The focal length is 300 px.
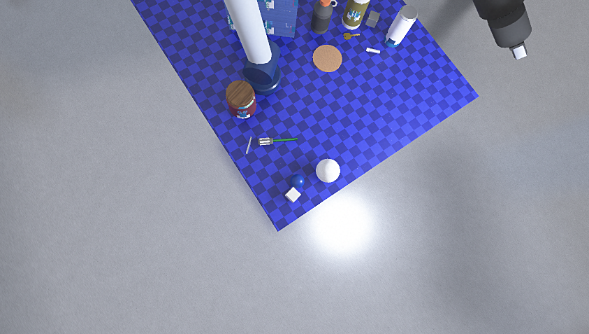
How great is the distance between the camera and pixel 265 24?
3.005 feet

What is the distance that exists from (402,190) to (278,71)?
1.17 meters

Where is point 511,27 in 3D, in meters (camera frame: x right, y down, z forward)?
(0.338, -0.216, 0.473)

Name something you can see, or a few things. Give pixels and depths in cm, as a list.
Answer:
- jar (241, 99): 81.0 cm
- ball (328, 170): 81.7 cm
- coaster (327, 58): 95.4 cm
- block (293, 195): 83.2 cm

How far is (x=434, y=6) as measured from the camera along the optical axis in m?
2.04

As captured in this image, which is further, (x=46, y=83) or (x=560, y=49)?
(x=560, y=49)

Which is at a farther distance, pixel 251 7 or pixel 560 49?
pixel 560 49

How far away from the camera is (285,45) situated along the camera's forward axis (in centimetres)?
95.7

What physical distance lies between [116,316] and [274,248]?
85.1 cm

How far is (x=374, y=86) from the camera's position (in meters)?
0.95

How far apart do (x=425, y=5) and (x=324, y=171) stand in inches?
71.32

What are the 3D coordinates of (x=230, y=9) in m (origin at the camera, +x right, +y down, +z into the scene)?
(-0.128, -0.317, 0.611)

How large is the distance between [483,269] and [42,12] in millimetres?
2990

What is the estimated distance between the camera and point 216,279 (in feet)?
5.22

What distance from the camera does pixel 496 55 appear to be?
1.99 m

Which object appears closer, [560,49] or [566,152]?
[566,152]

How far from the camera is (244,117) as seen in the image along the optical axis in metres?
0.89

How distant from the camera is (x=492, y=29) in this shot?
48.9 cm
